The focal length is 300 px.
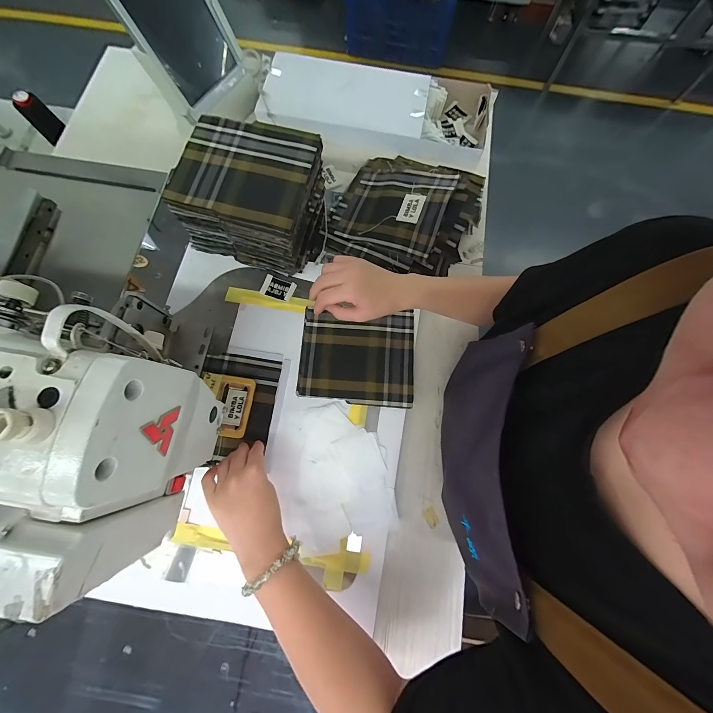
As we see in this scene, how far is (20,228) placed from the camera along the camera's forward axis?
42.6 centimetres

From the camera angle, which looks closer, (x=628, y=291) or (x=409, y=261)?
(x=628, y=291)

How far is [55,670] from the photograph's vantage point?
13.80 inches

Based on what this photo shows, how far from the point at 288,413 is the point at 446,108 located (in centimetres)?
66.1

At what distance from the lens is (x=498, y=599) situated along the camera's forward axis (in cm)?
25.1

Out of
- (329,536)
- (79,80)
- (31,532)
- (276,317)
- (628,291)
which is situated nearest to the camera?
(31,532)

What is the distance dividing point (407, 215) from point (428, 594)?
0.556 metres

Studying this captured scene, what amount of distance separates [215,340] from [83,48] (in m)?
2.088

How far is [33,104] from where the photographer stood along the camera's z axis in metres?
0.587

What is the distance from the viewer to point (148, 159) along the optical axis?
568 mm

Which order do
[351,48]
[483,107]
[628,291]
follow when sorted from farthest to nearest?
[351,48]
[483,107]
[628,291]

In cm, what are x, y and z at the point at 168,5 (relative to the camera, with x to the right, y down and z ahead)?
(-26.8, -50.1, 42.7)

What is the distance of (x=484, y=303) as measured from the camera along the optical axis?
41.9cm

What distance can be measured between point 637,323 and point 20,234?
0.722 meters

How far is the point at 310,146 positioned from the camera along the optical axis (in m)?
0.396

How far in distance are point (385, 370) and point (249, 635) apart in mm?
375

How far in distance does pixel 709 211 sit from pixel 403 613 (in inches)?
105.82

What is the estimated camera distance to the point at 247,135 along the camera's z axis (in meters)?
0.396

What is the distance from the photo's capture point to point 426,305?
41.8cm

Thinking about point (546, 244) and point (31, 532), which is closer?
point (31, 532)

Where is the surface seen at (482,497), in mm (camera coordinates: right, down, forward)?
(112, 125, 266)

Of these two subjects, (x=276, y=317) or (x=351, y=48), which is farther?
(x=351, y=48)

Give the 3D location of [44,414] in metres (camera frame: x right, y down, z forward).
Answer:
(-0.180, 0.033, 0.173)
